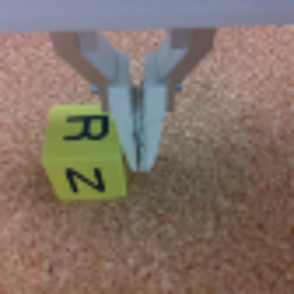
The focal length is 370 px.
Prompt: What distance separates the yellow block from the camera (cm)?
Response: 17.1 centimeters.

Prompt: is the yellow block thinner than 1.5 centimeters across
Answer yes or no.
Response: No.

